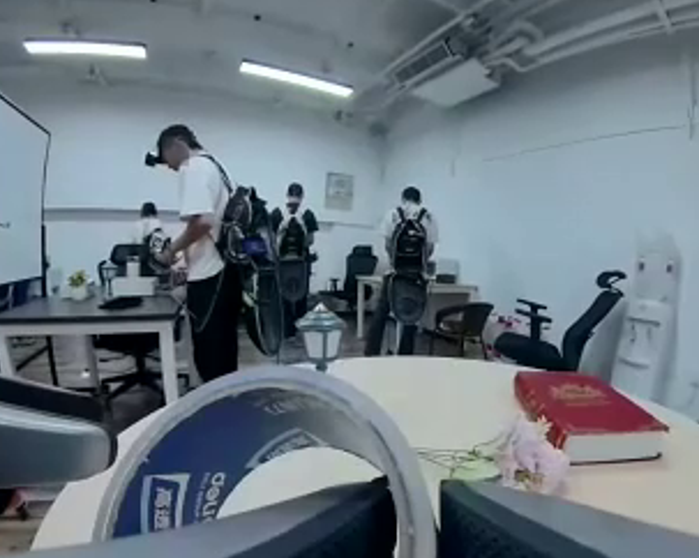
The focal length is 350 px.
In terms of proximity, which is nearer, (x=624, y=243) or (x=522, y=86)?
(x=624, y=243)

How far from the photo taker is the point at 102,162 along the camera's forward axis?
407.8cm

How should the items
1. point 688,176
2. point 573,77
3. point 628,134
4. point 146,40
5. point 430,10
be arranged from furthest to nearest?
point 146,40 > point 430,10 > point 573,77 > point 628,134 > point 688,176

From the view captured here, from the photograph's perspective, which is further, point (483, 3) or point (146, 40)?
point (146, 40)

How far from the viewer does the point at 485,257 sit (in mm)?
3565

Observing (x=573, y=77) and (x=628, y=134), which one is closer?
(x=628, y=134)

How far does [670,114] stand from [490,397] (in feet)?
9.219

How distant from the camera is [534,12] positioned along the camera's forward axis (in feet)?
7.733

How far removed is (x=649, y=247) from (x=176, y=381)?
3.056m

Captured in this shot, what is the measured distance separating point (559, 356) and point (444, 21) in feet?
11.423

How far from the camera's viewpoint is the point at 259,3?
3163mm

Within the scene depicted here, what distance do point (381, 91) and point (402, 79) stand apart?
99.3 centimetres

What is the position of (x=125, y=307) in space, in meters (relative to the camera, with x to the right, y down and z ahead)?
(-0.987, 0.110, 1.454)

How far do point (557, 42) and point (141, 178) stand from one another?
15.626 feet

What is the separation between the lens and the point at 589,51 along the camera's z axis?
2.439 metres

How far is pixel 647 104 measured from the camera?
1.996 meters

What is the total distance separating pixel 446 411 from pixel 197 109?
5.123 metres

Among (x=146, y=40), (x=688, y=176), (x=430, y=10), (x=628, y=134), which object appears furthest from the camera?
(x=146, y=40)

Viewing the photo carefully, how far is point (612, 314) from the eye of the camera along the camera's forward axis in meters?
2.136

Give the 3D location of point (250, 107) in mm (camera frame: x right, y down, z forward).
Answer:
(-1429, -2395, 4727)

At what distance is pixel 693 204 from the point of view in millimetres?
1699

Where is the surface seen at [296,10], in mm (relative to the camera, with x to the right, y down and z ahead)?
(-644, -2807, 3276)

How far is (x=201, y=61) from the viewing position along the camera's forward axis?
13.427ft
